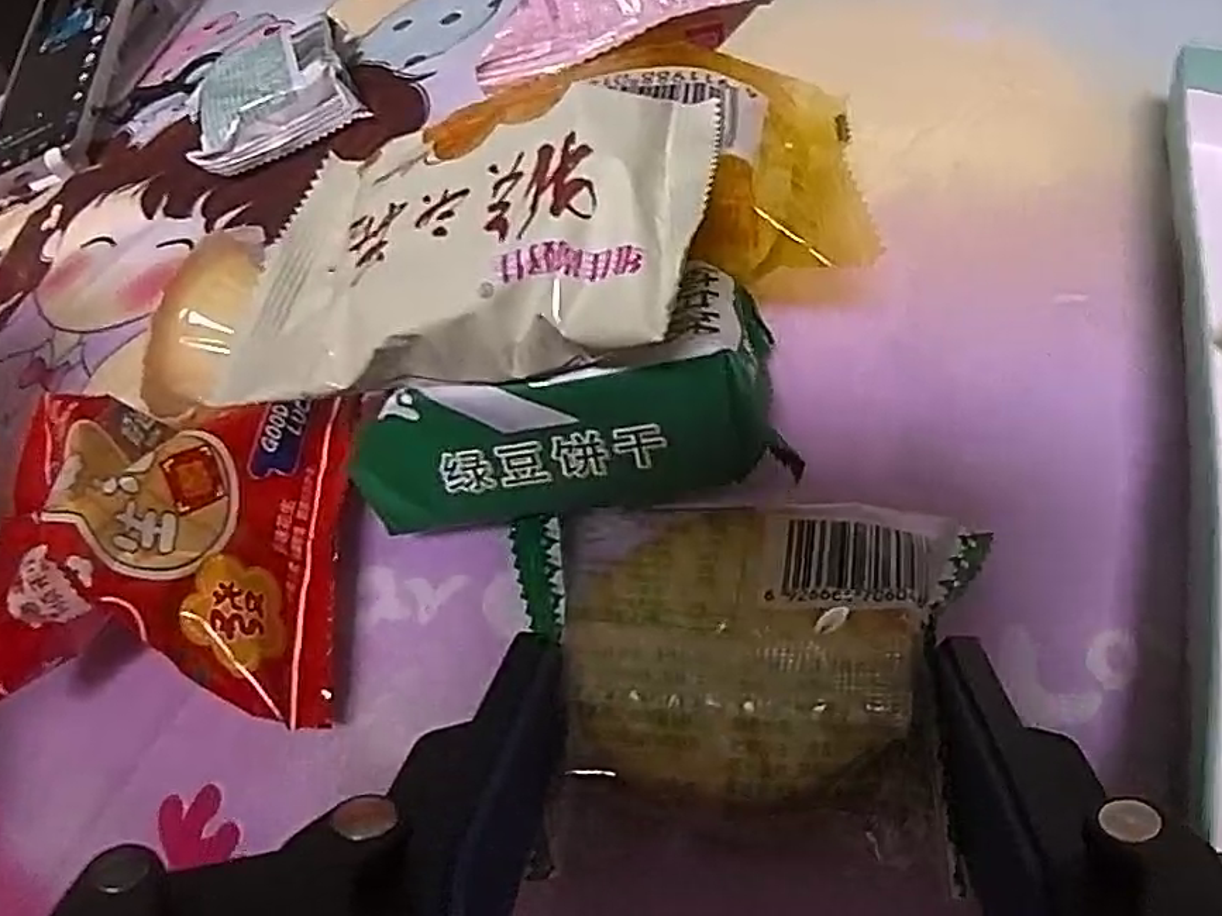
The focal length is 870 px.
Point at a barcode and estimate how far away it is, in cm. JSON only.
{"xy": [833, 560], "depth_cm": 12.5}
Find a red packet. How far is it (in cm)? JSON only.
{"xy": [199, 527], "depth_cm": 13.4}
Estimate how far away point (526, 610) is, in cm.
13.9
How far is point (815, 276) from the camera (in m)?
0.188
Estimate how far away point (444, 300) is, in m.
0.121
